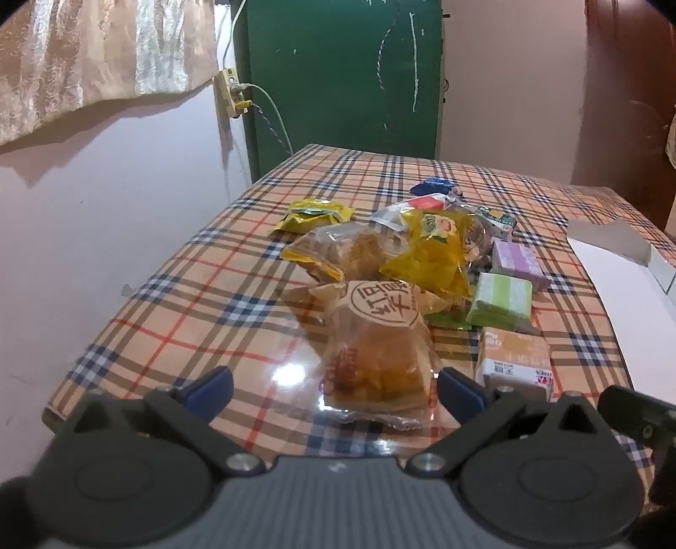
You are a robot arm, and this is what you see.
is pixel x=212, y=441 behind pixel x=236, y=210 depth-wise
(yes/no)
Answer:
no
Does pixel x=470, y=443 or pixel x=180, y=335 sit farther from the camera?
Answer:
Out of pixel x=470, y=443 and pixel x=180, y=335, the one further from the camera is pixel x=180, y=335.
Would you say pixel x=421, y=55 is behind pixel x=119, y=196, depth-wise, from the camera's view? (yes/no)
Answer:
yes
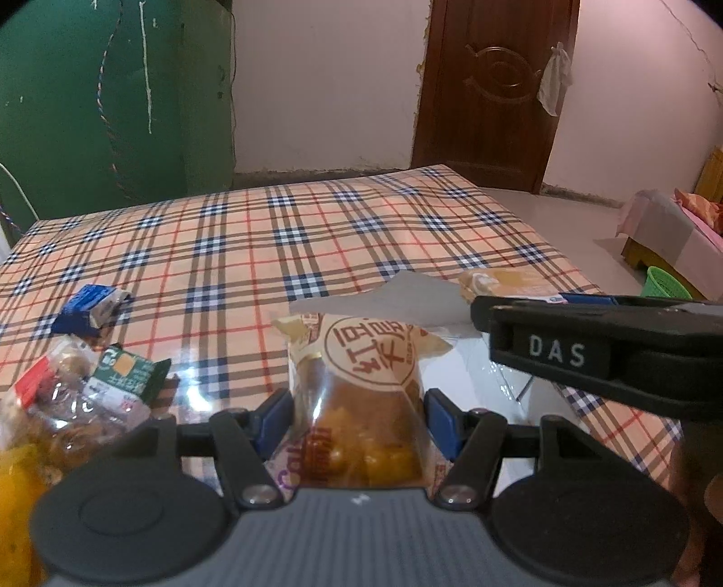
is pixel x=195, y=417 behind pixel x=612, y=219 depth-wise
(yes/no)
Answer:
no
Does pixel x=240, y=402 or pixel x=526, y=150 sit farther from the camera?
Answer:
Out of pixel x=240, y=402 and pixel x=526, y=150, the one further from the camera is pixel x=526, y=150.
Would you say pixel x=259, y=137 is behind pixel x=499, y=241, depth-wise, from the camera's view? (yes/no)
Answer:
yes
